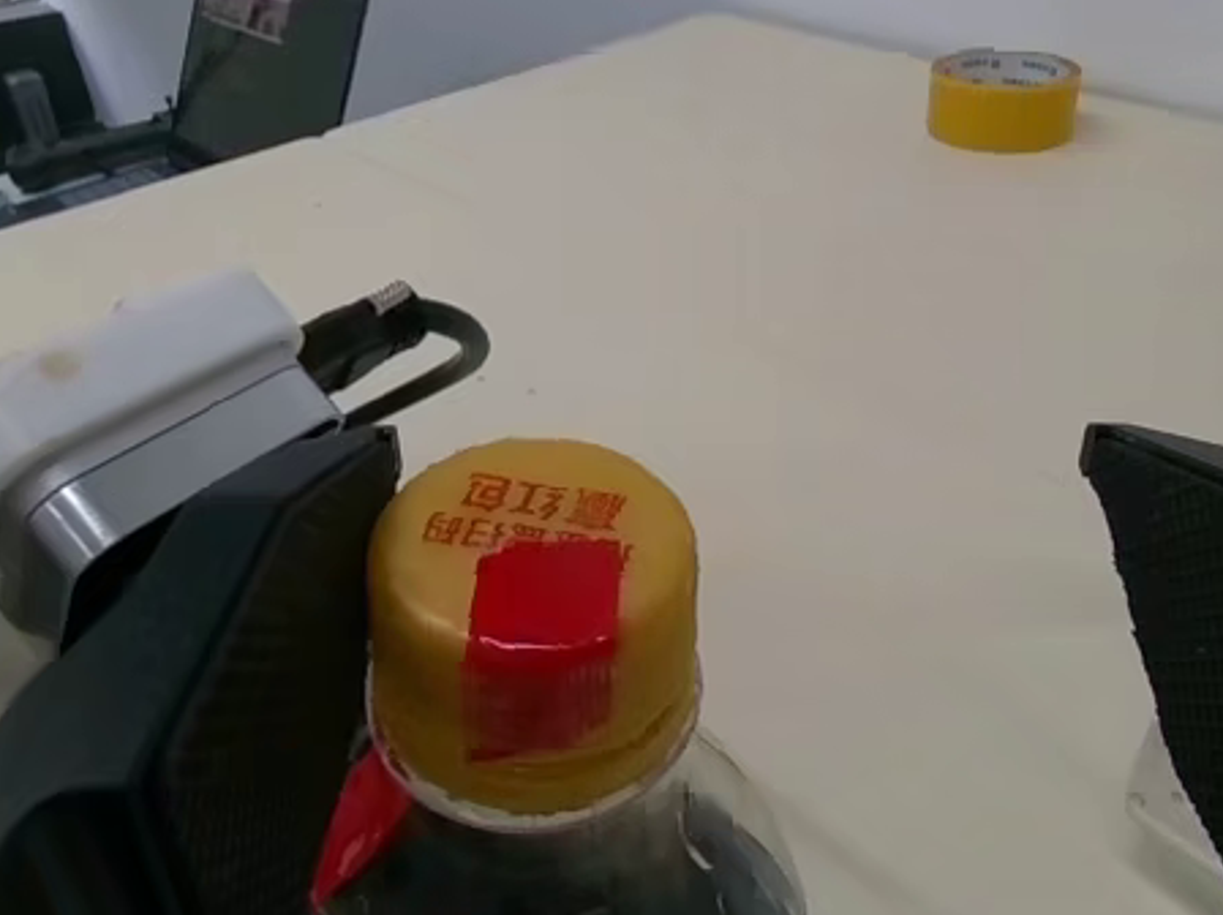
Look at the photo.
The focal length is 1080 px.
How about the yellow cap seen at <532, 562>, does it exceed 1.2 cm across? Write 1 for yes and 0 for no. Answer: 1
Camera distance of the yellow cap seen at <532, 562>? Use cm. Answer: 8.9
